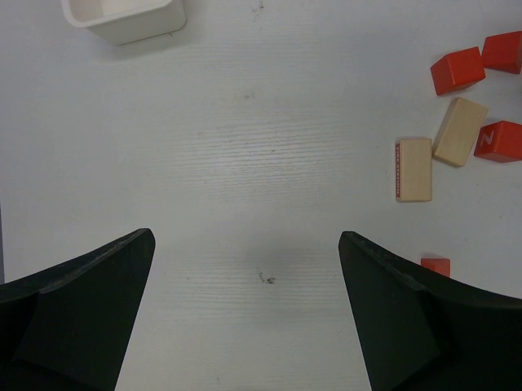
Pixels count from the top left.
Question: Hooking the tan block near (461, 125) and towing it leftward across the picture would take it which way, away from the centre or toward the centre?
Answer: Toward the centre.

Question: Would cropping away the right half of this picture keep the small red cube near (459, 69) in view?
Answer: No.

